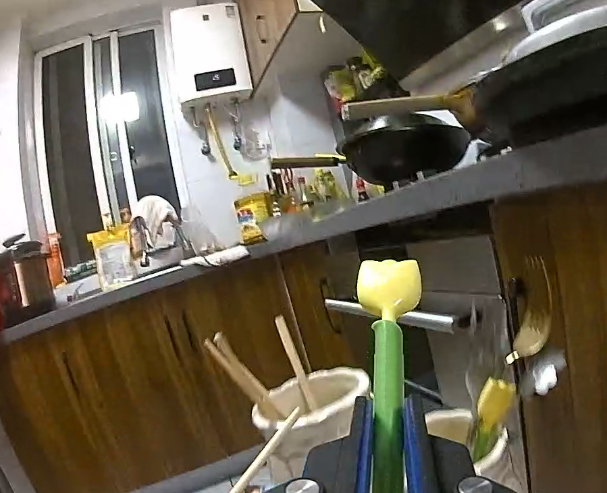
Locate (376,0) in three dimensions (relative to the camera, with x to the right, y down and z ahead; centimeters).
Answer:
(18.5, -78.4, 113.1)

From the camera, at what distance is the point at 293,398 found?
0.293 meters

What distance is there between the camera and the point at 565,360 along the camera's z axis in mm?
380

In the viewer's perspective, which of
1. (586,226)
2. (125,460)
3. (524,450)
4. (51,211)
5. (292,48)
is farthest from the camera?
(51,211)

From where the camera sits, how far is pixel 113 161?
199.3cm

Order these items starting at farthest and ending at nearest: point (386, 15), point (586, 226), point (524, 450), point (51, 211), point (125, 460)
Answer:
1. point (51, 211)
2. point (125, 460)
3. point (386, 15)
4. point (524, 450)
5. point (586, 226)

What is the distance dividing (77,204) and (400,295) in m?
2.149

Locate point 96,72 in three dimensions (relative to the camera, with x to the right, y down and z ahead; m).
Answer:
(-1.185, -0.991, 1.969)

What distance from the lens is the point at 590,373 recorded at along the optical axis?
1.134 feet

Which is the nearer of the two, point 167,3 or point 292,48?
point 292,48

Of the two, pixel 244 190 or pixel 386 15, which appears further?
pixel 244 190

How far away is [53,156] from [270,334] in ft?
5.019

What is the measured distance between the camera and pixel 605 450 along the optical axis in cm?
32.8

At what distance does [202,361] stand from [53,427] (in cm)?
64.1

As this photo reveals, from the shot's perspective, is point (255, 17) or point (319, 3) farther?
point (255, 17)

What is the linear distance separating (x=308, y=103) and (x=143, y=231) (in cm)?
93.6

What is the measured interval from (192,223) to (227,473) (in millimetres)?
1061

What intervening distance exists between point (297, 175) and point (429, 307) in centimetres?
125.3

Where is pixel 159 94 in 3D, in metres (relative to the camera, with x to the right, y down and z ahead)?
(-0.814, -0.842, 2.087)

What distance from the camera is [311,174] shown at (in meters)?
1.800

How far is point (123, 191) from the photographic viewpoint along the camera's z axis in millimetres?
1997

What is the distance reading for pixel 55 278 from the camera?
175.4 centimetres

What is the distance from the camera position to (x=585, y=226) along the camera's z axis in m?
0.330
